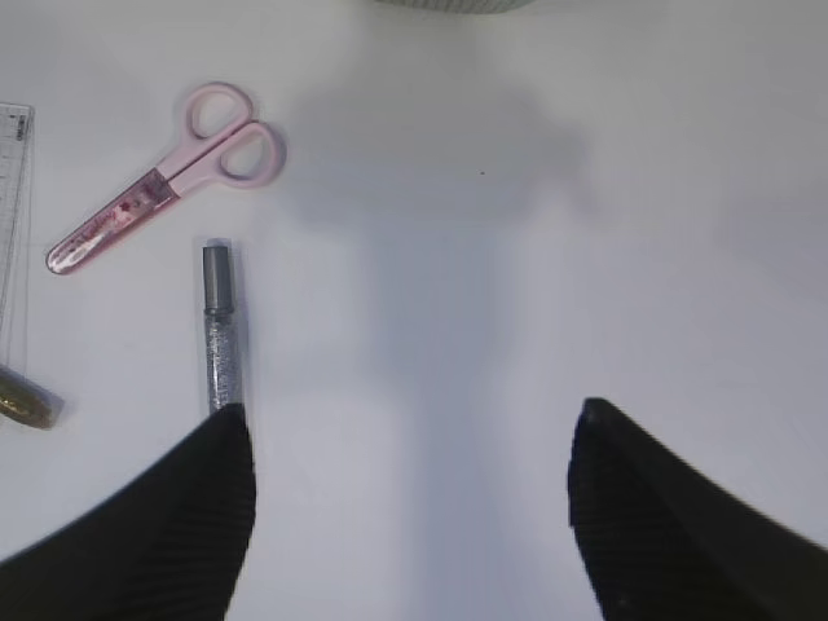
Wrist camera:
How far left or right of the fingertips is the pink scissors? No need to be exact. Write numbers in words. Left by ten centimetres
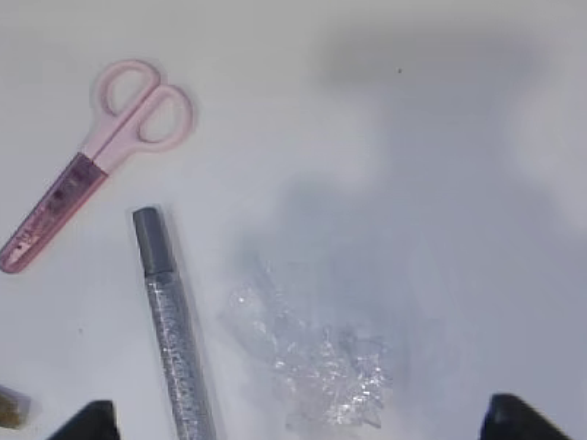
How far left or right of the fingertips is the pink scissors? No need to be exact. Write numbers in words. Left by eight centimetres
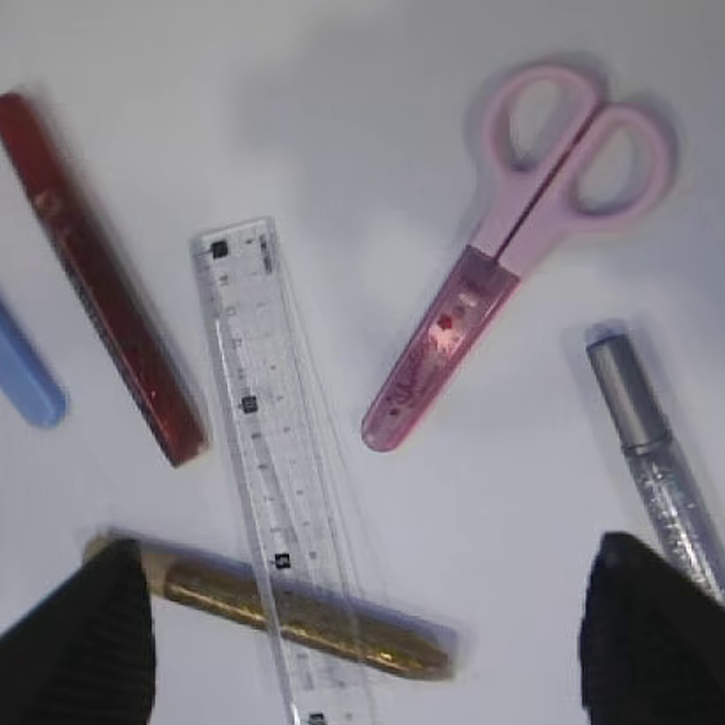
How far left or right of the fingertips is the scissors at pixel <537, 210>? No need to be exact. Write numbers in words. Right by five centimetres
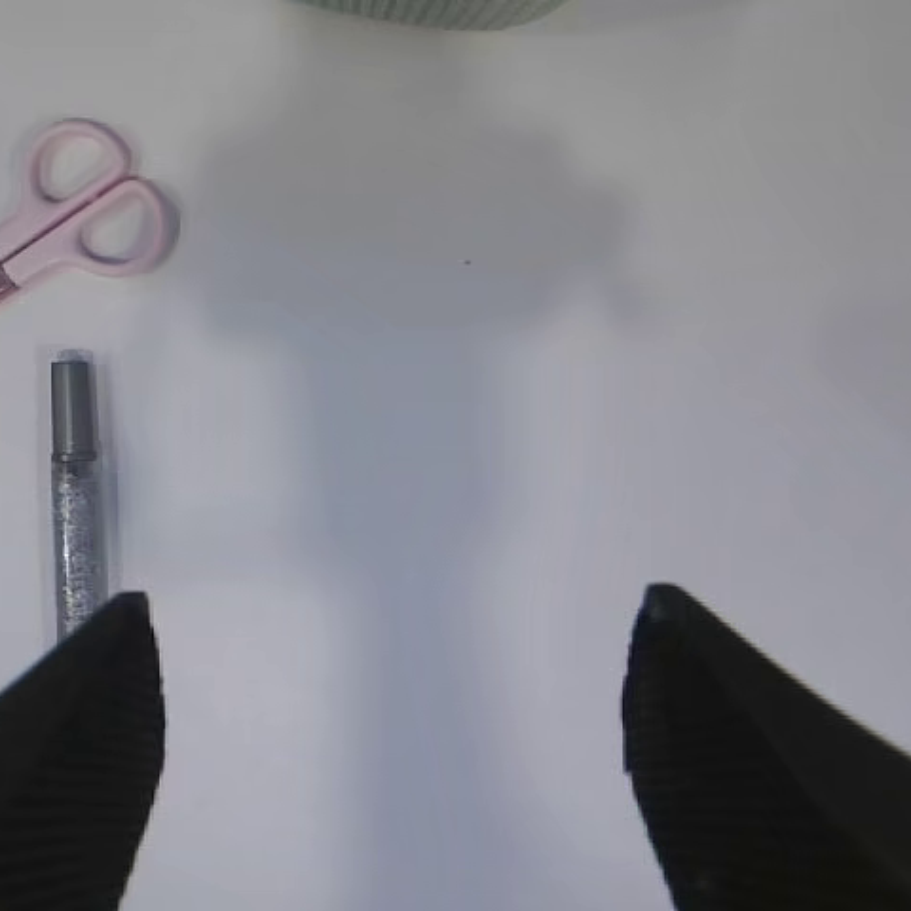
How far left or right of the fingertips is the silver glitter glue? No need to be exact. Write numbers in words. Left by ten centimetres
